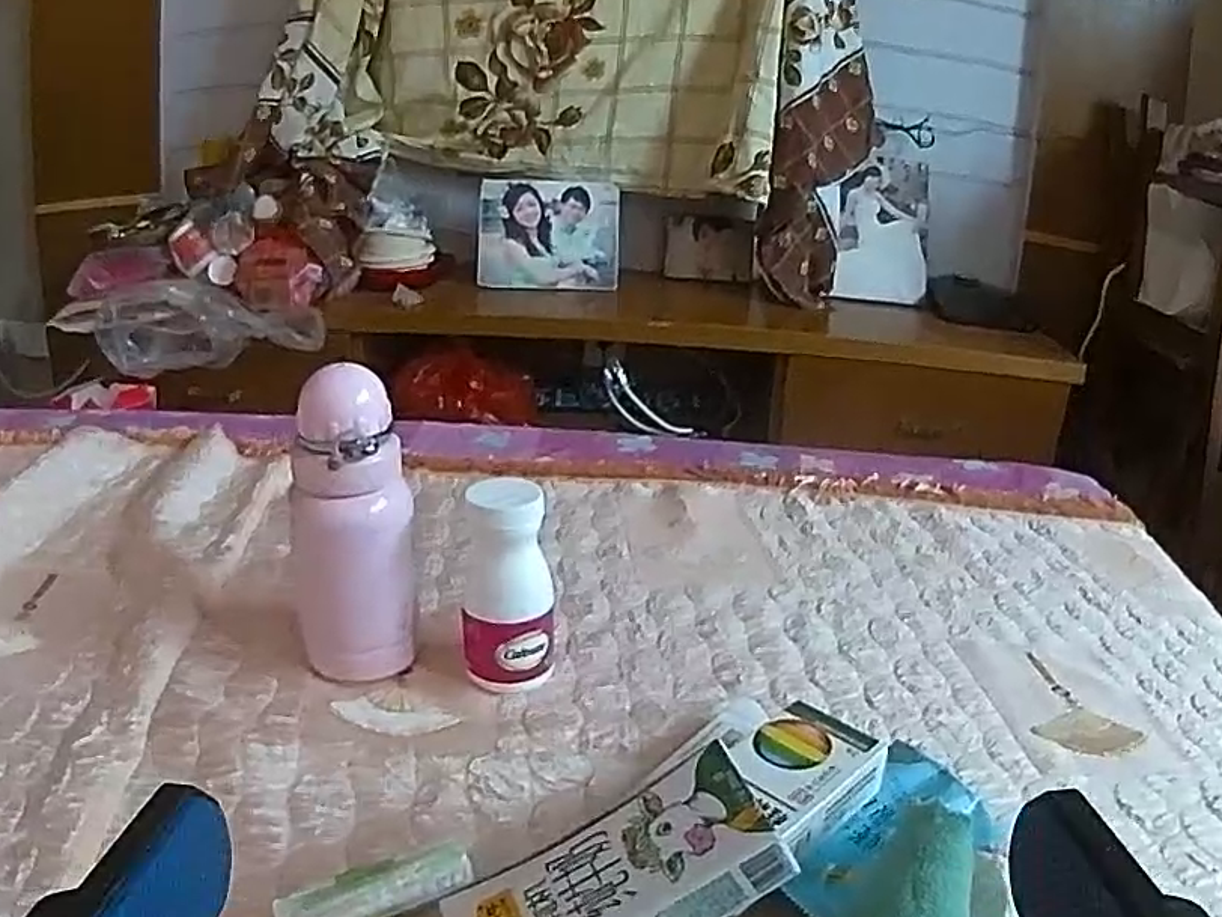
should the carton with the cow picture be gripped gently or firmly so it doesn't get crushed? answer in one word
gently
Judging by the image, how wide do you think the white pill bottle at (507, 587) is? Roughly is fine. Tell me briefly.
The white pill bottle at (507, 587): about 5 cm.
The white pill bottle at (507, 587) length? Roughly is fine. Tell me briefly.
That's around 11 cm.
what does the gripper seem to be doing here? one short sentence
it seems to be getting ready to pick up or sort the items lying on the bed.
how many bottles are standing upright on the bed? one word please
two
